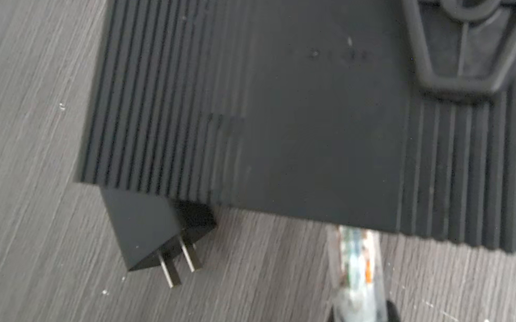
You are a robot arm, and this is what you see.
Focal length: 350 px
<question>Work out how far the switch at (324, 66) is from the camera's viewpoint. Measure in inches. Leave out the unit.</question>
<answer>3</answer>
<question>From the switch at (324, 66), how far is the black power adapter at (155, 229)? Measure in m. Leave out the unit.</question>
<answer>0.13</answer>
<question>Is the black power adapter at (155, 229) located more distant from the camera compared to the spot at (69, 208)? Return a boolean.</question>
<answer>False</answer>
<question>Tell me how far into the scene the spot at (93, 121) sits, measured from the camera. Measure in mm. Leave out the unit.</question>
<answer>118</answer>
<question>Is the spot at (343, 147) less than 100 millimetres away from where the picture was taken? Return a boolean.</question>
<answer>True</answer>
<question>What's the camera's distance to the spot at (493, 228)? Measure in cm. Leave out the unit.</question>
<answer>6</answer>
